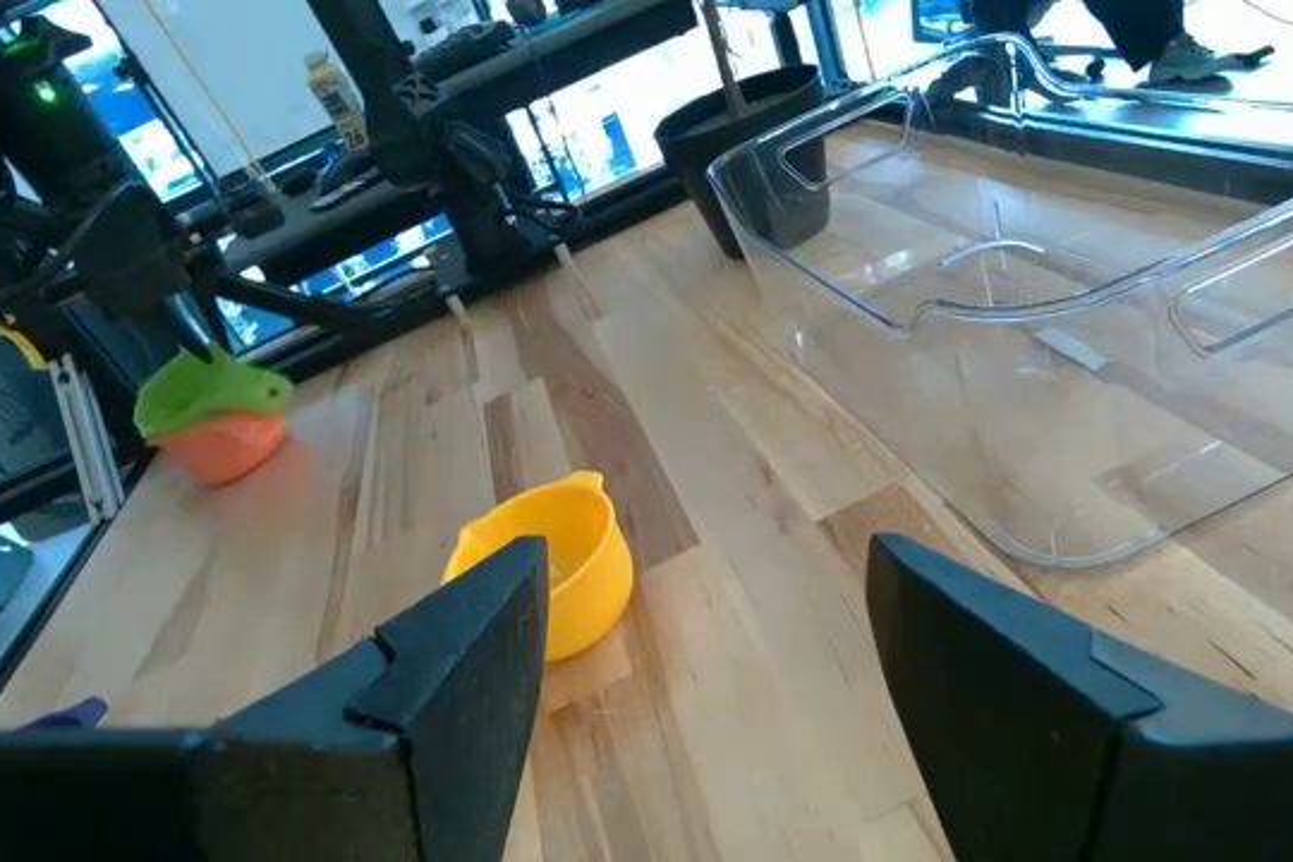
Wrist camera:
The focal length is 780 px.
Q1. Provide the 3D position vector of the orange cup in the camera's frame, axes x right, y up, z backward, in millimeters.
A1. (-302, -7, -562)

